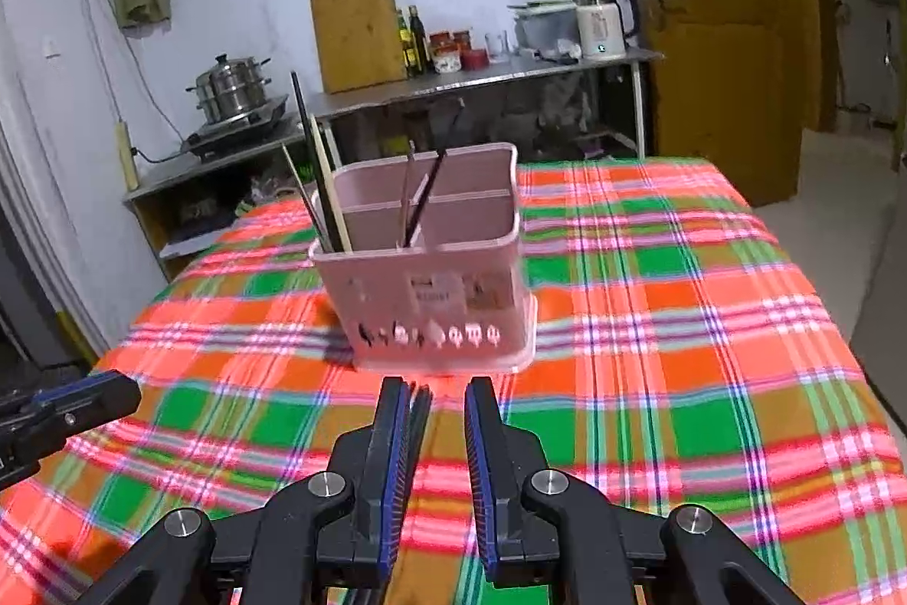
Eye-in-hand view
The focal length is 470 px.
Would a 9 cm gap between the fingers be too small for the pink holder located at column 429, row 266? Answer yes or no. yes
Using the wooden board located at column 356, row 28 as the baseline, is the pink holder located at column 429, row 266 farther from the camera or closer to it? closer
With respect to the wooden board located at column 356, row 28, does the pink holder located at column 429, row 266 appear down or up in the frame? down
